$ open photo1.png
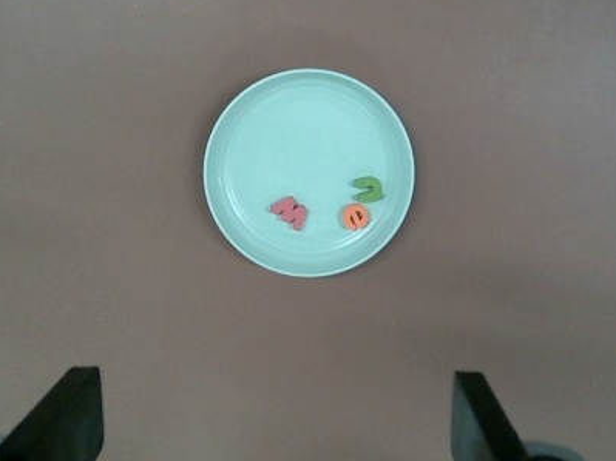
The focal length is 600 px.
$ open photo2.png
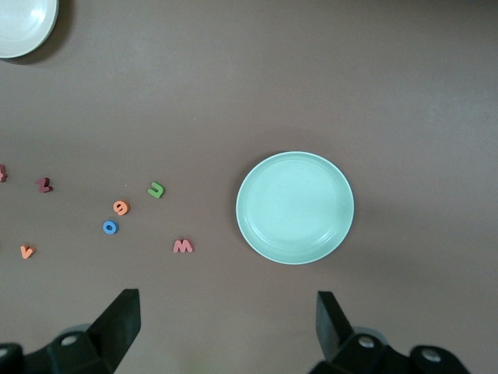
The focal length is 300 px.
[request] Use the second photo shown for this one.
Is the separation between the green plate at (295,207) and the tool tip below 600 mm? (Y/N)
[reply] Y.
